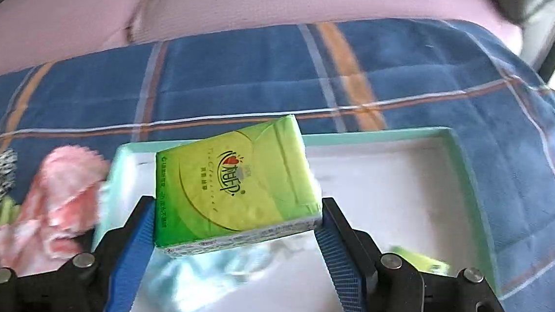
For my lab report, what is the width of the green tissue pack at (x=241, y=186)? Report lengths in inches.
2.3 inches
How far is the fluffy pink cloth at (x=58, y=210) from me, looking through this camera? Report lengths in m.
0.207 metres
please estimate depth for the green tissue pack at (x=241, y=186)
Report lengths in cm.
10.6 centimetres
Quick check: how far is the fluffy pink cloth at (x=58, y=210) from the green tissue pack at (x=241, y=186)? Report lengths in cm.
18.3 centimetres
